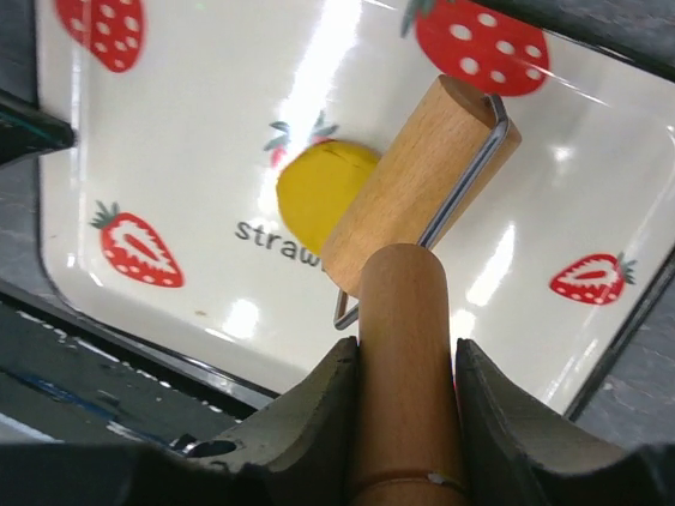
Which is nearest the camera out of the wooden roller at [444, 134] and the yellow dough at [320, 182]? wooden roller
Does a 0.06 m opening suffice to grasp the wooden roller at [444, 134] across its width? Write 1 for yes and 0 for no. 1
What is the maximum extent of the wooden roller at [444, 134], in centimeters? 9.4
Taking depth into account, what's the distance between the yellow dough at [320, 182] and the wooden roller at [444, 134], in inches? 4.7
